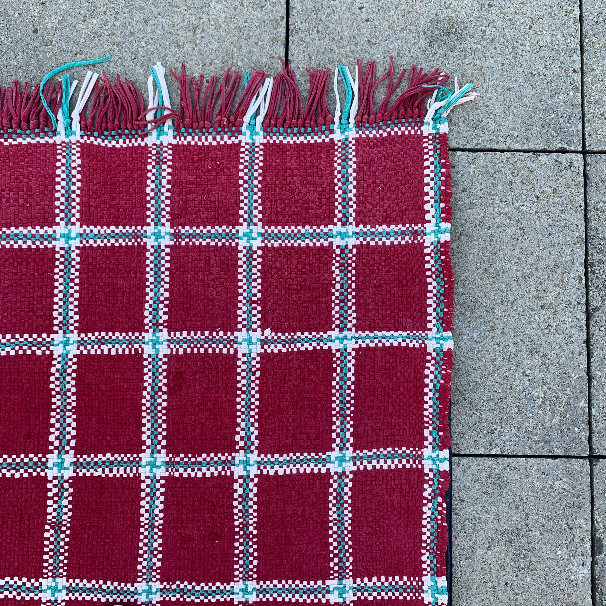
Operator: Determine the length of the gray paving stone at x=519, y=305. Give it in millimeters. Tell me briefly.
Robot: Approximately 400 mm.
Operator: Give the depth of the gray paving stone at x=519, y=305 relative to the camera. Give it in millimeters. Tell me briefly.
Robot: The depth is 710 mm.
